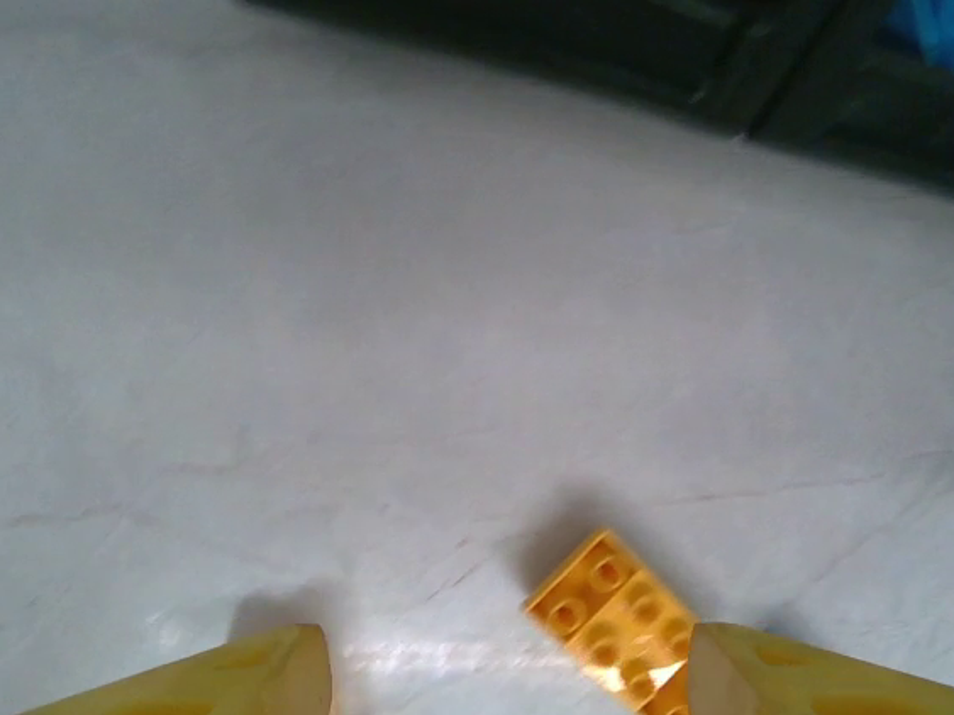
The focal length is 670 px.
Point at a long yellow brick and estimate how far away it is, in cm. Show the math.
Location: (622, 631)
Opposite edges: (595, 677), (674, 595)
Size in pixels = √((674 − 595)² + (677 − 595)²) = 114 px
Real size ≈ 3.1 cm
Depth = focal length × real size / size in pixels = 670 × 3.1 / 114 = 18.2 cm
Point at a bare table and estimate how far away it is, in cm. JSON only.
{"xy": [309, 339], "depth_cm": 17.7}
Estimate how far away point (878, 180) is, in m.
0.200
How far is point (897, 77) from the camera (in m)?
0.146
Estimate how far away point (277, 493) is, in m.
0.181
